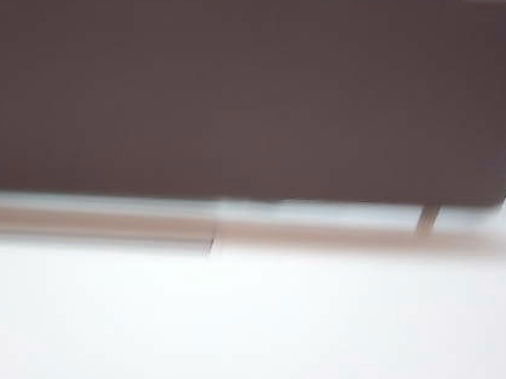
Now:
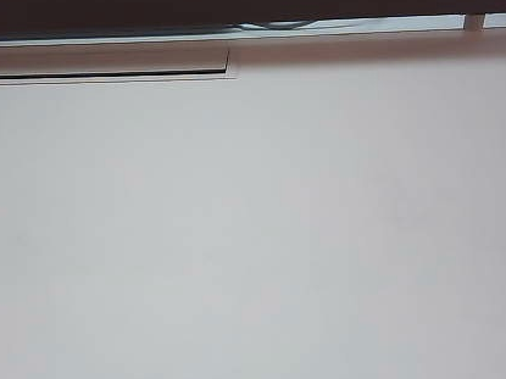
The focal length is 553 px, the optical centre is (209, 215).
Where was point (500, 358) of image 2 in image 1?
out of view
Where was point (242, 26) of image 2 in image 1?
[228, 209]
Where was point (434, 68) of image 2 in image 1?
[390, 273]
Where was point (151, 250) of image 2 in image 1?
out of view
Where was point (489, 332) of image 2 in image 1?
out of view
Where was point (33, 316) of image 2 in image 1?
out of view
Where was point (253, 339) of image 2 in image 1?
out of view
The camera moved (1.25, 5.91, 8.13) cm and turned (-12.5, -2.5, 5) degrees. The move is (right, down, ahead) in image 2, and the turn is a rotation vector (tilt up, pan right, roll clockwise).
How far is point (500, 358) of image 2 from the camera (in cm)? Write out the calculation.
Match in image 1: out of view, so can't triangulate
Depth ≈ 27.2 cm
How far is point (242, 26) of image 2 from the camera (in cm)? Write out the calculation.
Match in image 1: (228, 209)
Lens distortion: small
Without the rotation = (228, 209) rotated by (12.5, 2.5, -5) degrees = (247, 83)
Shift in y = 83 − 26 = 57 px
Pixels from centre = 83 − 215 = -132 px
Depth = (focal length × move down − pixels from centre × move ahead) ÷ shift = (553 × 5.91 − (-132) × 8.13) ÷ 57 = (3268.23 − (-1073.16)) ÷ 57 = 4341.39 ÷ 57 = 76.2 cm
